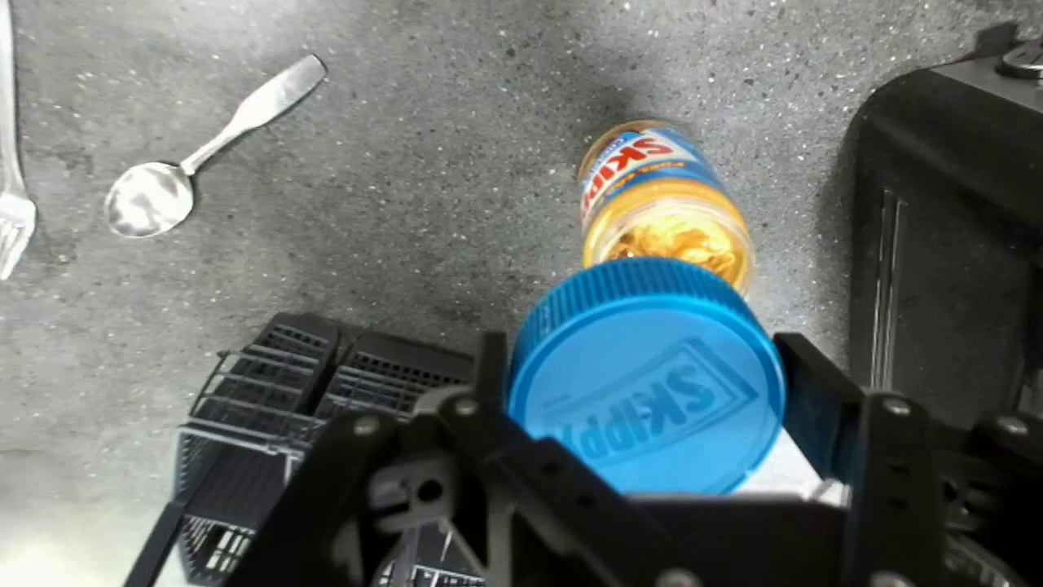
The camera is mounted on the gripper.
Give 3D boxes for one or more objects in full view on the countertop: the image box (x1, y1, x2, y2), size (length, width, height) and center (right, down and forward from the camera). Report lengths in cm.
1. silver spoon: [104, 55, 327, 238]; [16.4, 3.8, 1.9]; [-17.8, -8.2, 35.0] cm

